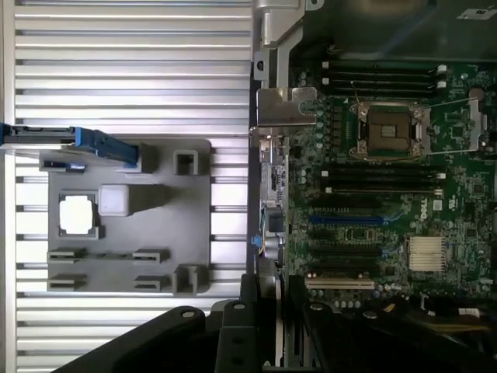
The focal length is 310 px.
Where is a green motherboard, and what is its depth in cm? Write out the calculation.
Pixel: (392, 206)
Edge pixels: (389, 296), (394, 63)
Size in the image = √((394 − 389)² + (296 − 63)²) = 233 px
True size ≈ 30.1 cm
Distance from the camera = focal length × true size ÷ size in the image = 310 × 30.1 ÷ 233 = 40.0 cm
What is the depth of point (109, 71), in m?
0.416
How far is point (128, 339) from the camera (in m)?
0.085
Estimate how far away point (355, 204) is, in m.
0.393
